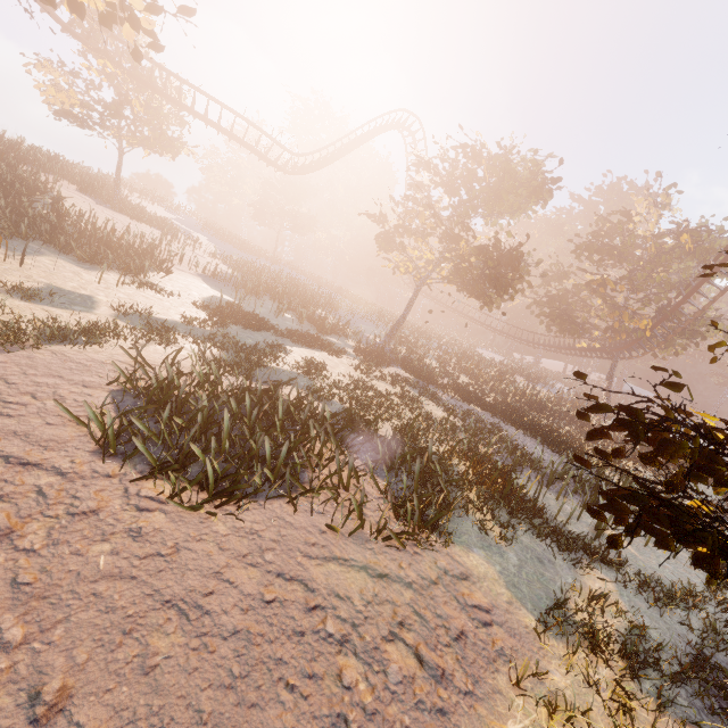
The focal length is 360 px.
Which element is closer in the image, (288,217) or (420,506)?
(420,506)

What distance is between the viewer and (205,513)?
5109 mm

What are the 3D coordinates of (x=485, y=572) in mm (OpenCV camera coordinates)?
(2140, 3687, 6430)

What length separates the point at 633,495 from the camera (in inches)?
135

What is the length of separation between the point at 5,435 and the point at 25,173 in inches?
993

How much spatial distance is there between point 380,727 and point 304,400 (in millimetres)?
8350

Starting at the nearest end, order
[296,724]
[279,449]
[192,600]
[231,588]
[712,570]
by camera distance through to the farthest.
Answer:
[712,570] < [296,724] < [192,600] < [231,588] < [279,449]

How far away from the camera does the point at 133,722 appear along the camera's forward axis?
9.14 feet

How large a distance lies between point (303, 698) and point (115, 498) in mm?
3302

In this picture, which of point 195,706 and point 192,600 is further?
point 192,600

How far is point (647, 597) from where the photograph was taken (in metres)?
7.32

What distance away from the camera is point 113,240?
60.6ft

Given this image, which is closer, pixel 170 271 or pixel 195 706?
pixel 195 706

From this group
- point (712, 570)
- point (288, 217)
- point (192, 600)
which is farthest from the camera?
point (288, 217)

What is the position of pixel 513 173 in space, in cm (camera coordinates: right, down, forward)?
(882, -1123, 2145)

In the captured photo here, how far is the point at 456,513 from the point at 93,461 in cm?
676

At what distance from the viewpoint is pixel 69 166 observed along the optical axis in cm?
2828

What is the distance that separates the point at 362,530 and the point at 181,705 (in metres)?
3.45

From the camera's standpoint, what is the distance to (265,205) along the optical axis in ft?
156

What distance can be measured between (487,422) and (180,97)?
28.6 m

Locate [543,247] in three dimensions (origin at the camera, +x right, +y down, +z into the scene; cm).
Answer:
(3227, -2100, 6556)

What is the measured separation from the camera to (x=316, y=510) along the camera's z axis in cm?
616

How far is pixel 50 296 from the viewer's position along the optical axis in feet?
36.3
